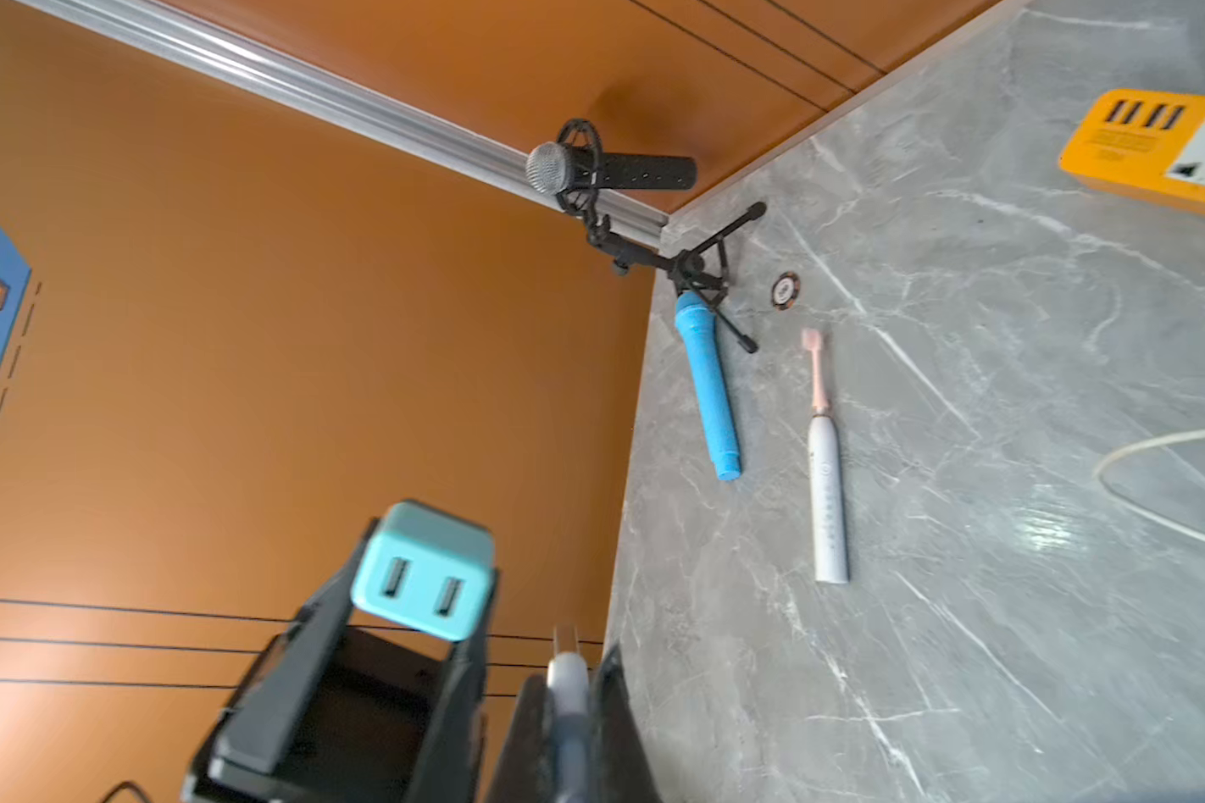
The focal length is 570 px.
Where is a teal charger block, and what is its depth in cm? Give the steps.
Position in the image: (423, 580)
Opposite edges: (365, 547), (491, 593)
Span in the image = √((491 − 365)² + (593 − 547)²) = 134 px
True span ≈ 4.2 cm
Distance from the camera = focal length × true span ÷ span in the image = 570 × 4.2 ÷ 134 = 17.9 cm
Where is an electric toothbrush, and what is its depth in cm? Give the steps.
Position in the image: (824, 436)
Opposite edges: (813, 330), (832, 583)
Span in the image = √((832 − 813)² + (583 − 330)²) = 254 px
True span ≈ 21.6 cm
Distance from the camera = focal length × true span ÷ span in the image = 570 × 21.6 ÷ 254 = 48.5 cm
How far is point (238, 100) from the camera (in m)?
0.72
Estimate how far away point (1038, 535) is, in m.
0.36
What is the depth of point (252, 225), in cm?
71.9
